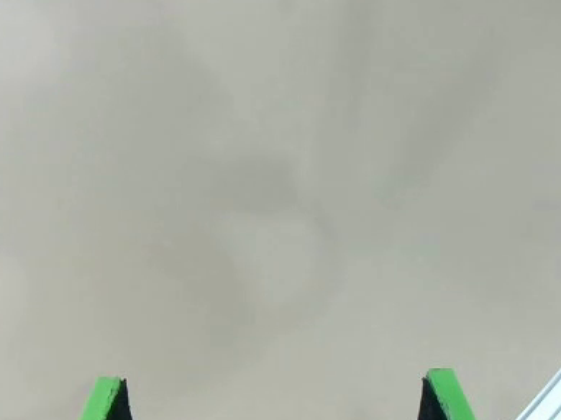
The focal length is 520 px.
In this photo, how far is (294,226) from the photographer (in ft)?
0.986

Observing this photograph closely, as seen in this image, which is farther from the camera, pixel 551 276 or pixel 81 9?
pixel 551 276

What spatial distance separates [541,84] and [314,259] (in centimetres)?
18.6

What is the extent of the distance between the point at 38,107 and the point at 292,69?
15.4cm

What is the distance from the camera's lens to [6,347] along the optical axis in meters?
0.296

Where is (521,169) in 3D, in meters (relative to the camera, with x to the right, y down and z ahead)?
(0.151, -0.027, 0.305)

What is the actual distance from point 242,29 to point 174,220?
118 millimetres

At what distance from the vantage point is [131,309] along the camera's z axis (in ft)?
0.980

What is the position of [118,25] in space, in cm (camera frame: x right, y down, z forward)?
(-9.6, -11.1, 28.9)

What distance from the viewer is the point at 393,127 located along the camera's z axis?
0.300m

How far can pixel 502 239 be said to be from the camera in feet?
1.007

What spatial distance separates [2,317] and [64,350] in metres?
0.047

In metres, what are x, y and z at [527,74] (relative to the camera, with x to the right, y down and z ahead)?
(0.157, -0.089, 0.302)

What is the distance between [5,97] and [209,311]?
0.184m

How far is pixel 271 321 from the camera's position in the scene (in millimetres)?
303

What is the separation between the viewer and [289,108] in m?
0.297

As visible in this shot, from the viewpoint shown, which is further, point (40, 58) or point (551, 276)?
point (551, 276)

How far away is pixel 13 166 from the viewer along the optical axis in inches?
11.44

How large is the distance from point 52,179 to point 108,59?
0.257ft

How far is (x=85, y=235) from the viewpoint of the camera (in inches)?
11.61
